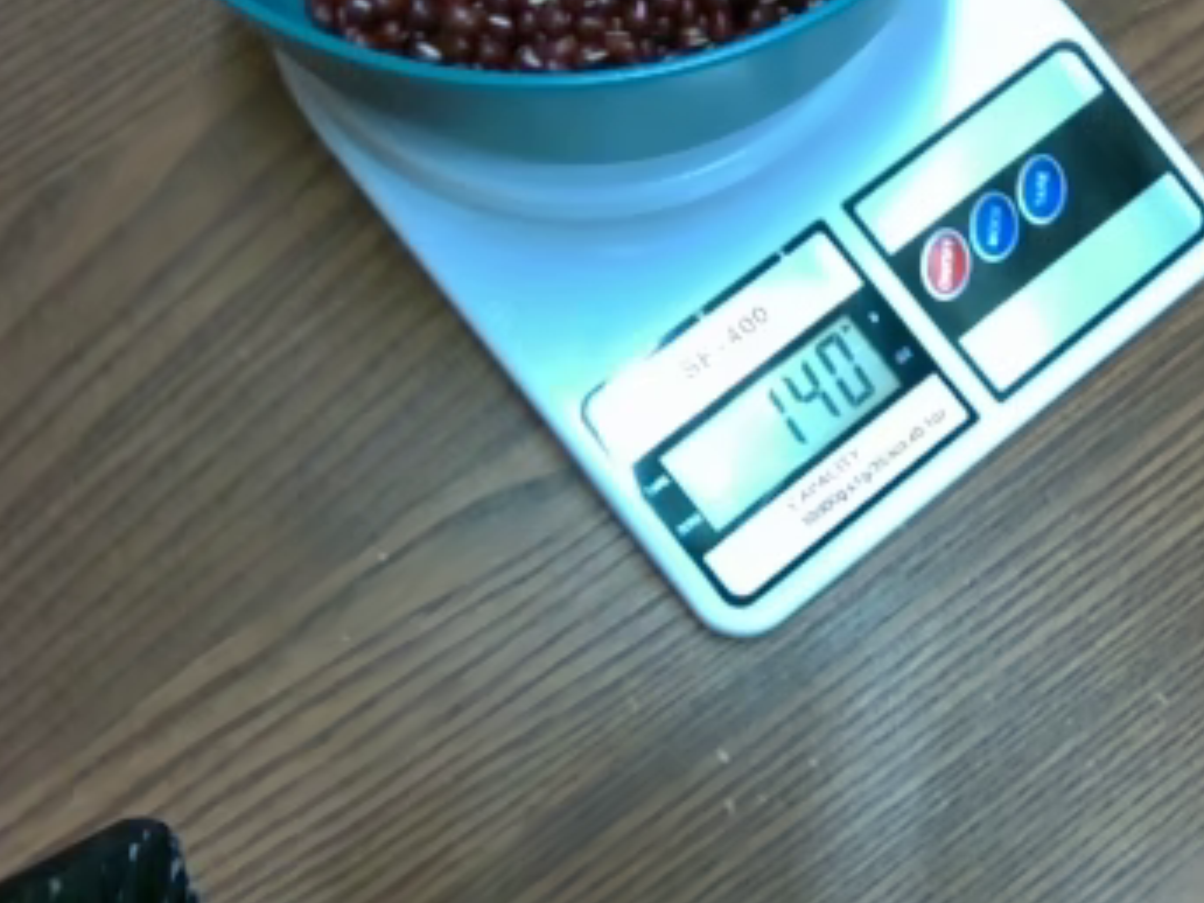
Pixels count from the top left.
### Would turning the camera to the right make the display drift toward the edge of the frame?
no

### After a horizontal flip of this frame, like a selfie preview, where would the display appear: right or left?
left

